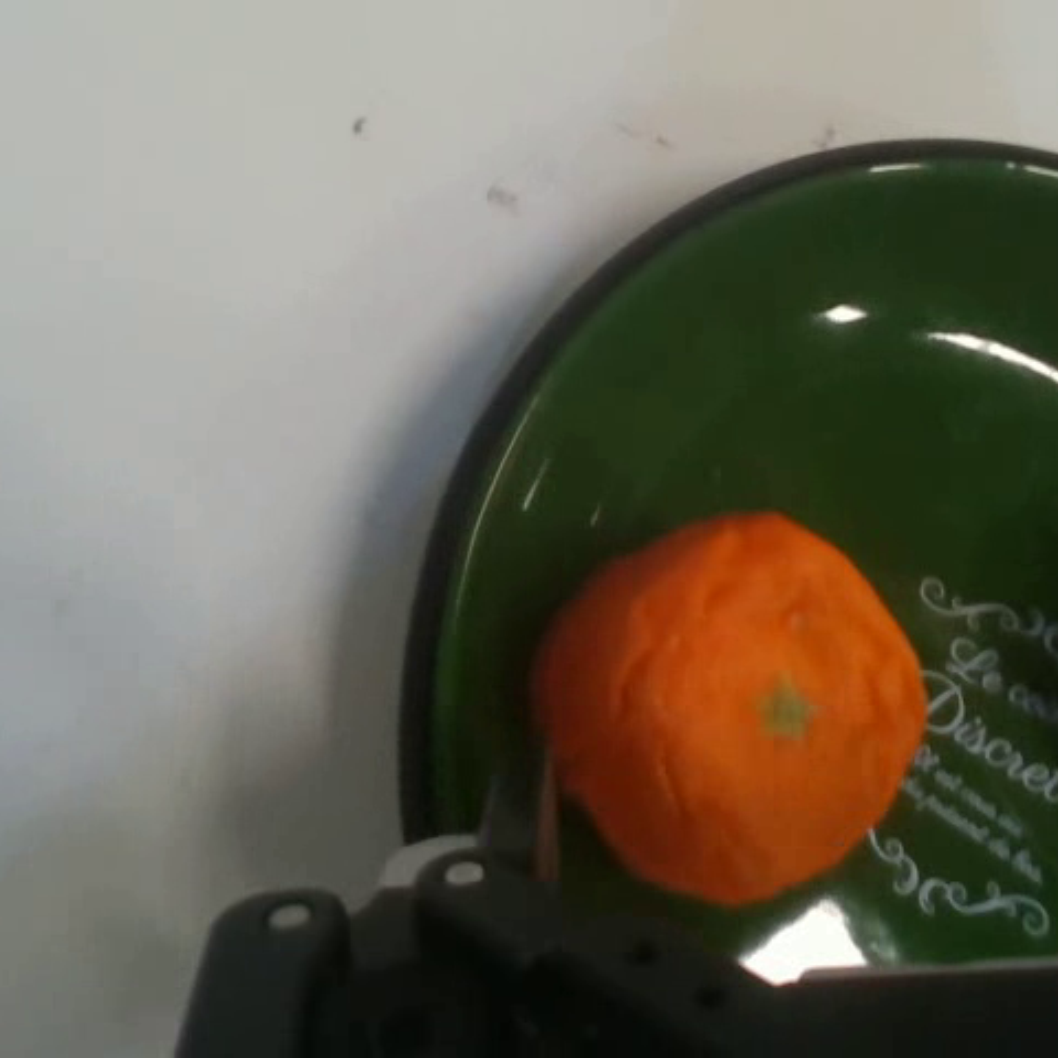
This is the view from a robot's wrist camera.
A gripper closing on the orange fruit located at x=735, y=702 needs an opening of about 6.1 centimetres.
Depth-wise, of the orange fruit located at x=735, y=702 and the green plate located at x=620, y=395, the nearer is the orange fruit.
